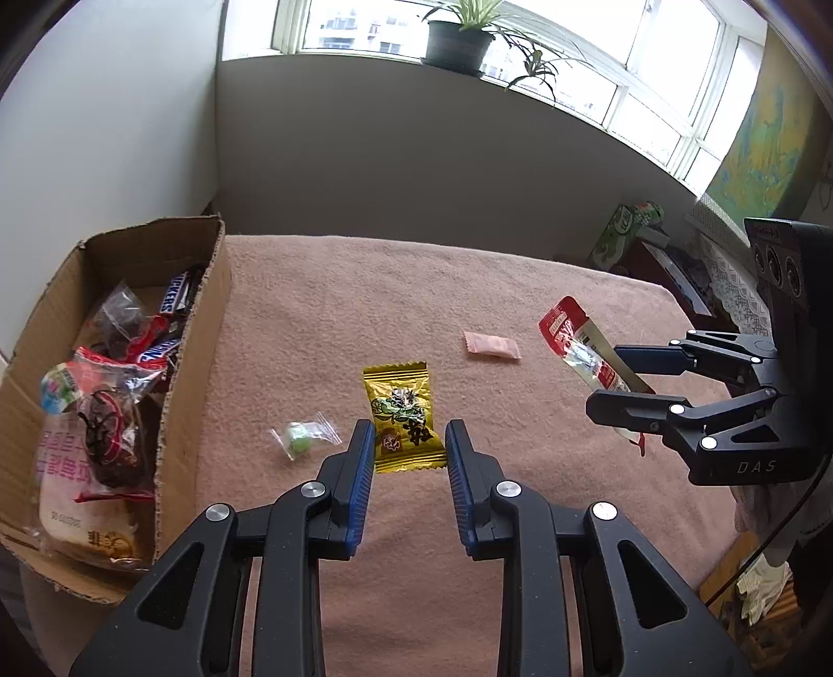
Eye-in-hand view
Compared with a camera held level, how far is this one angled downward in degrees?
48
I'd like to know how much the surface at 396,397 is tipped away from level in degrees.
10
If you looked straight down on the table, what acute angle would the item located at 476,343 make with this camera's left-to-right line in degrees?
2
